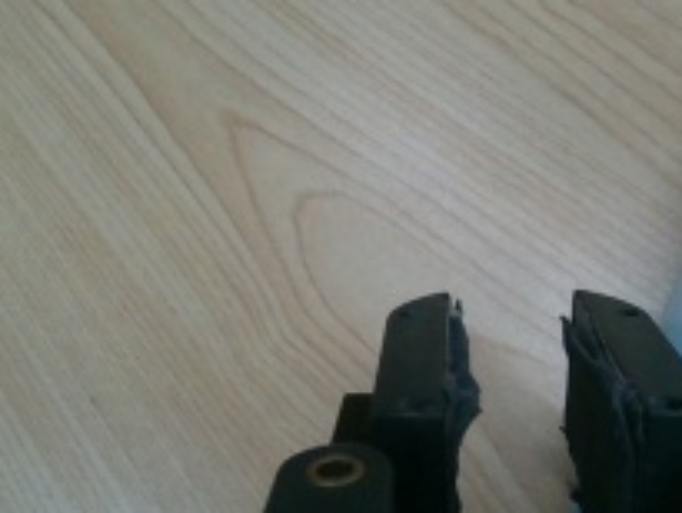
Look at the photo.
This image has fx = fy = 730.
Measured from the camera, the spot at pixel 520,328 is fourteen centimetres away.
The depth of the spot at pixel 54,34 is twenty-one centimetres.
The spot at pixel 553,104 has a depth from the camera of sixteen centimetres.
The distance between the camera and the spot at pixel 151,118 comes out to nineteen centimetres.
The estimated depth of the spot at pixel 647,238 from the camera is fourteen centimetres.
The real-world distance between the spot at pixel 494,228 and the spot at pixel 151,118 is approximately nine centimetres.
The picture puts the spot at pixel 400,294 at a depth of fifteen centimetres.
Measured from the camera, the spot at pixel 494,228 is fifteen centimetres away.
